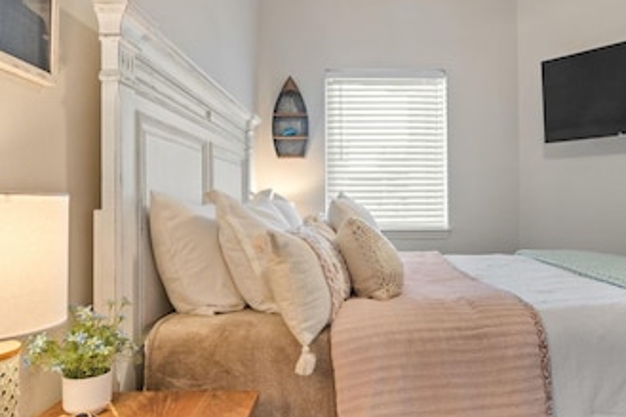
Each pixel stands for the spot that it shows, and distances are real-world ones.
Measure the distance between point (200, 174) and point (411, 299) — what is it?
1101 mm

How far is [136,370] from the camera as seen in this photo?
4.65 ft

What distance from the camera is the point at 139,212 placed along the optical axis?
1.46 meters

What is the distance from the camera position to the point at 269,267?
1.40 m

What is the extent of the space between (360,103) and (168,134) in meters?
2.32

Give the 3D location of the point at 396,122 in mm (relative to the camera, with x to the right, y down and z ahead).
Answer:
(702, -699, 3766)

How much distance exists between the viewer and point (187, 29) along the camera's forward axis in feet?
7.20

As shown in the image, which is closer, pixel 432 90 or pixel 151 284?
pixel 151 284

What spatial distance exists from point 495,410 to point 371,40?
312 cm

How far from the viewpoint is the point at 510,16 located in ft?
12.1

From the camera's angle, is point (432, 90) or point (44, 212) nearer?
point (44, 212)

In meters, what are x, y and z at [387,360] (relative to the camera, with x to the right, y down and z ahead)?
(0.21, 0.41, 1.27)

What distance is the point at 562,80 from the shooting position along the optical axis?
337 cm

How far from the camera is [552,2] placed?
3.49 metres

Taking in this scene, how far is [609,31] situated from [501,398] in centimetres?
312

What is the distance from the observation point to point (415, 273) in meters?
2.19

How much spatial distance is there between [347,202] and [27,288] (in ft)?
5.50

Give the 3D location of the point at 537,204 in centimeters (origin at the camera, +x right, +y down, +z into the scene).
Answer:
(182, -3, 363)

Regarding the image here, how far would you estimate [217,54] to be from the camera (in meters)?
2.67

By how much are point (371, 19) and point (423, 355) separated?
10.2ft

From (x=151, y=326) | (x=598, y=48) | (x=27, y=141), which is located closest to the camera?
(x=27, y=141)

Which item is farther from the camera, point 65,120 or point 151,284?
point 151,284

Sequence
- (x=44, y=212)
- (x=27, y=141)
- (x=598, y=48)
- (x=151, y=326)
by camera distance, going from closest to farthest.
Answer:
(x=44, y=212) < (x=27, y=141) < (x=151, y=326) < (x=598, y=48)
